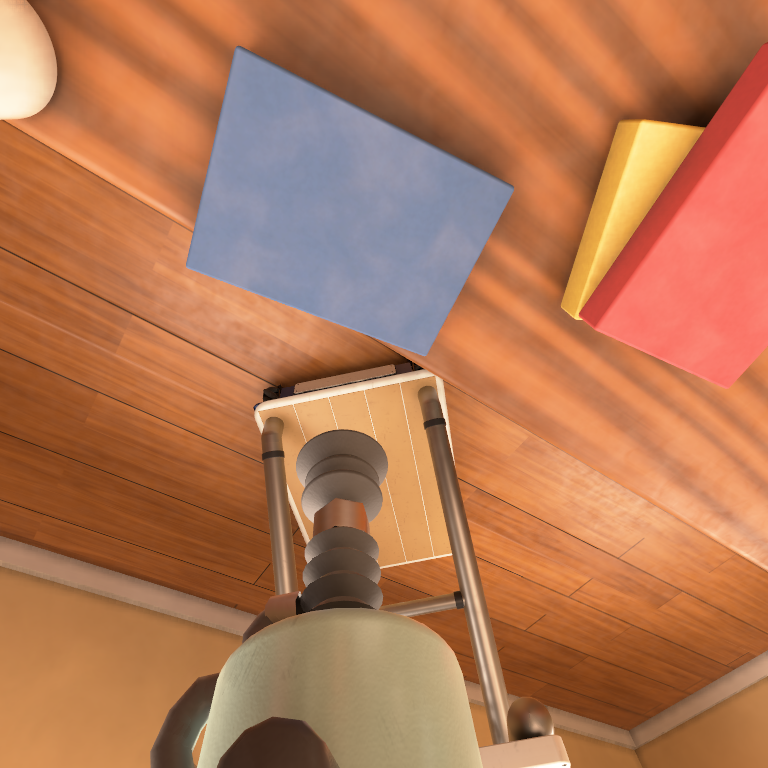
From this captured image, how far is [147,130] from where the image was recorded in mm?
343

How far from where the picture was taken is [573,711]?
2.467 m

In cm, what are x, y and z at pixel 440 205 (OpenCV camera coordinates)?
(4.4, -14.0, 35.2)

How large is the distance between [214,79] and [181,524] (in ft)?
5.039

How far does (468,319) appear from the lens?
0.441 metres

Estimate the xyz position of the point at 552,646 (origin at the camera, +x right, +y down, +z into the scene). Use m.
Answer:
(0.798, 1.243, 2.124)

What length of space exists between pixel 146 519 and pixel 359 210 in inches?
61.01

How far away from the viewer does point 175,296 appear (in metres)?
1.162

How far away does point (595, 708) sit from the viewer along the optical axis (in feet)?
8.100

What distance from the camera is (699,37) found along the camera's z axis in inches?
13.35

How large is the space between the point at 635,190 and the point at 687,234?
5.3cm

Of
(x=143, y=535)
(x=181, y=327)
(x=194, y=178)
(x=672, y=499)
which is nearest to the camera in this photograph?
(x=194, y=178)

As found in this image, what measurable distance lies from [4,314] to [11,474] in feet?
1.832

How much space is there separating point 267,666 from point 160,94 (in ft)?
1.313

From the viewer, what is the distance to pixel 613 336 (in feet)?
1.255

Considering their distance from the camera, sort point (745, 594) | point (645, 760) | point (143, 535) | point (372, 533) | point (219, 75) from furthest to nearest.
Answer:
point (645, 760), point (745, 594), point (143, 535), point (372, 533), point (219, 75)

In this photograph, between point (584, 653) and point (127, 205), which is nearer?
point (127, 205)

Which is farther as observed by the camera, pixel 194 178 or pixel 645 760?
pixel 645 760

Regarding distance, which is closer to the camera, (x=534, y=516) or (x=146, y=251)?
(x=146, y=251)

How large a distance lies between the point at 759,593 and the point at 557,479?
4.344 ft

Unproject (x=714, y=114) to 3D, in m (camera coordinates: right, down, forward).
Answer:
(0.270, -0.220, 0.366)

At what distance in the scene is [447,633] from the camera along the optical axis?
2.007 metres

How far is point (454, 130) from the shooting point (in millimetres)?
358
